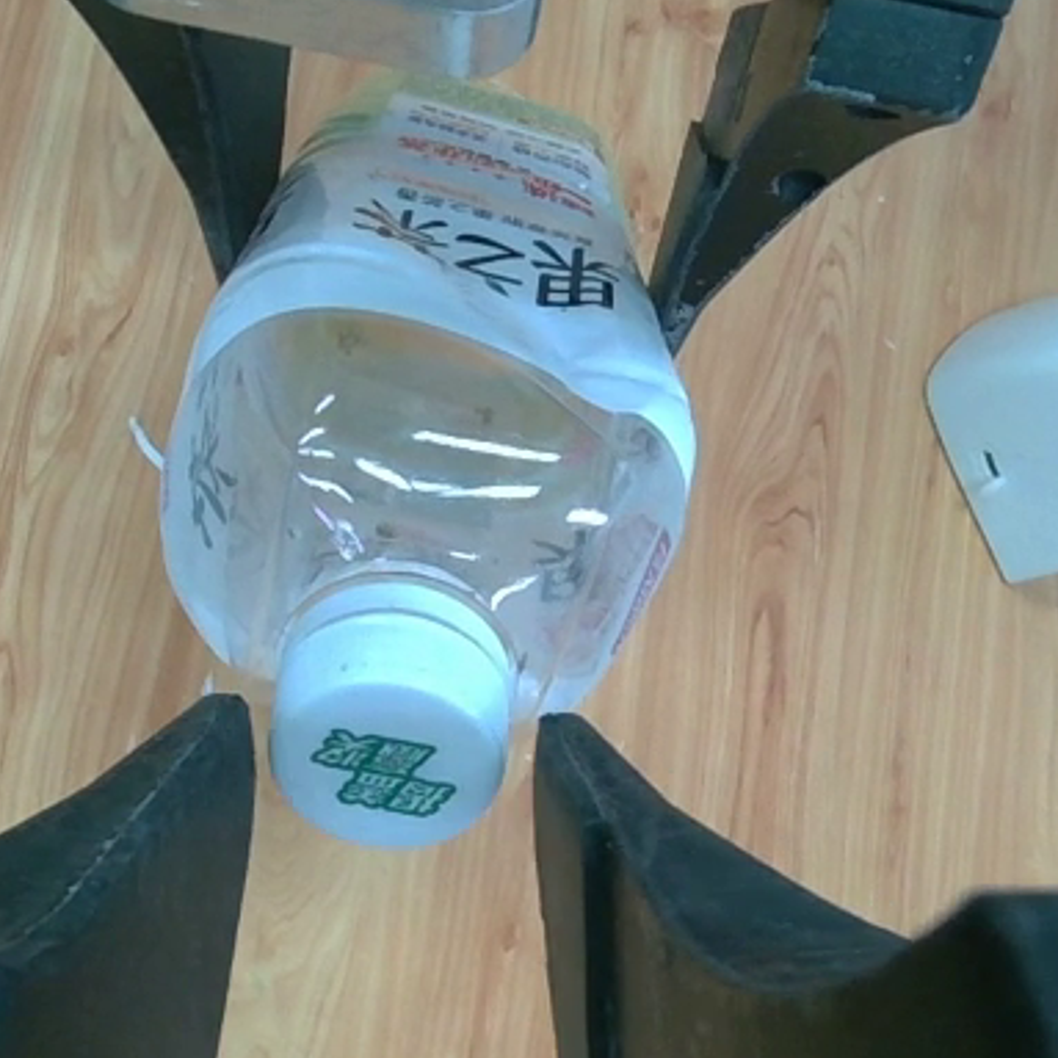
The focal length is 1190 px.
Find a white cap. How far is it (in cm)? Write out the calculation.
Location: (393, 678)
Edges: (378, 844), (407, 584)
Apparent span = √((407 − 378)² + (844 − 584)²) = 262 px
True span ≈ 3.4 cm
Distance = focal length × true span ÷ apparent span = 1190 × 3.4 ÷ 262 = 15.4 cm
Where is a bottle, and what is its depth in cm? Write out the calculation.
Location: (426, 465)
Edges: (198, 334), (652, 587)
Apparent span = √((652 − 198)² + (587 − 334)²) = 520 px
True span ≈ 8.1 cm
Distance = focal length × true span ÷ apparent span = 1190 × 8.1 ÷ 520 = 18.5 cm
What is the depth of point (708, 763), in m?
0.459
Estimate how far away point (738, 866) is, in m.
0.095
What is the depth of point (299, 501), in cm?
17.5
